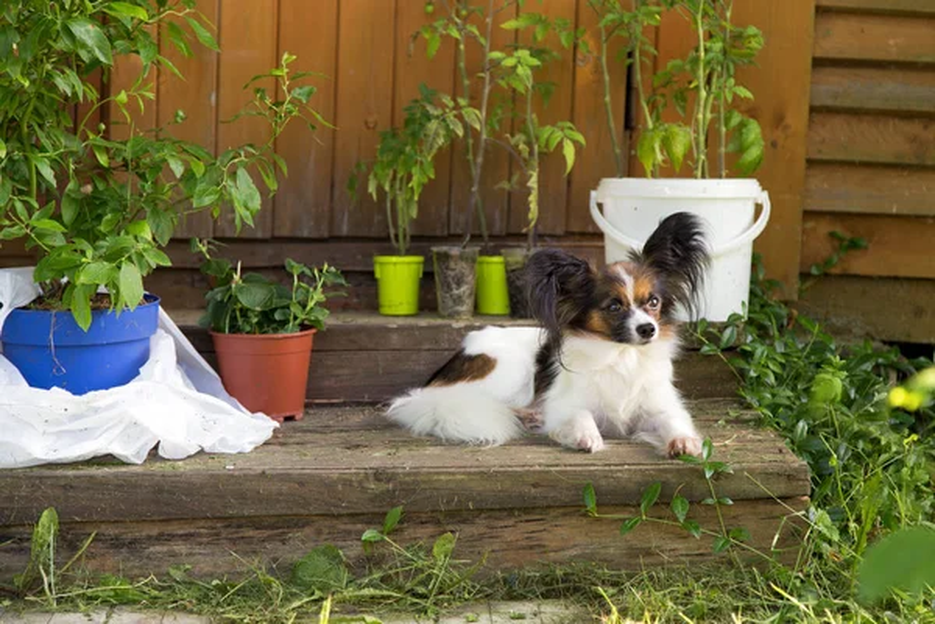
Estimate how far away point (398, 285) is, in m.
3.97
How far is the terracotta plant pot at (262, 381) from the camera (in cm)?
336.1
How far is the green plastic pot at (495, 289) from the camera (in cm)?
404.3
